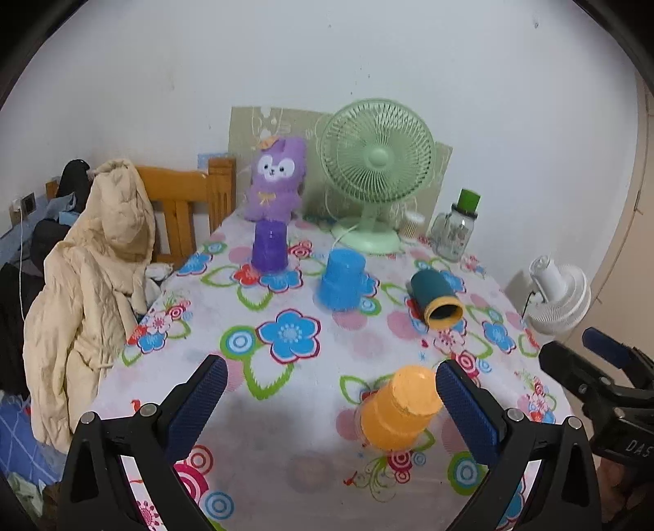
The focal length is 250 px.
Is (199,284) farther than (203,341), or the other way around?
(199,284)

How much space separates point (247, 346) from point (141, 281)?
436 millimetres

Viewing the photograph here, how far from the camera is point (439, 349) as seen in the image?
0.34m

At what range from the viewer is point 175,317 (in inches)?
12.04

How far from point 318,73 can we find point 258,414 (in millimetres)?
696

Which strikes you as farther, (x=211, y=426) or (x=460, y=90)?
(x=460, y=90)

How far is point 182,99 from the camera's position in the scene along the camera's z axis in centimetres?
46.2

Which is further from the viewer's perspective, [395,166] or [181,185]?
[181,185]

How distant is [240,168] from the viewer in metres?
0.60

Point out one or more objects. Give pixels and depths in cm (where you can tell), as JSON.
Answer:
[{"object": "orange cup", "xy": [399, 409], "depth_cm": 18.1}, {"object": "beige coat", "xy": [102, 262]}, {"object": "blue cup", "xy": [341, 280], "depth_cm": 34.5}, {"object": "dark teal cup", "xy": [436, 298], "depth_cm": 36.3}, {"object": "purple cup", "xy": [269, 245], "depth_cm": 39.7}]

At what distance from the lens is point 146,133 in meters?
0.50

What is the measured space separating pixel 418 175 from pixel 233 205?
478 mm

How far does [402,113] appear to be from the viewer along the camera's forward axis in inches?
14.17

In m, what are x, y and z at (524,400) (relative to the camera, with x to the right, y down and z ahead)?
(0.302, 0.178, 0.270)

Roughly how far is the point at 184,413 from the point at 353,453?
20.2 cm

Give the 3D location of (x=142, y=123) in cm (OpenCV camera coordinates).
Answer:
(-56.2, -48.4, 47.6)

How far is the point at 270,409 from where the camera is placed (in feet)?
0.78

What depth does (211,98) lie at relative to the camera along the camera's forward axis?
47.5 cm
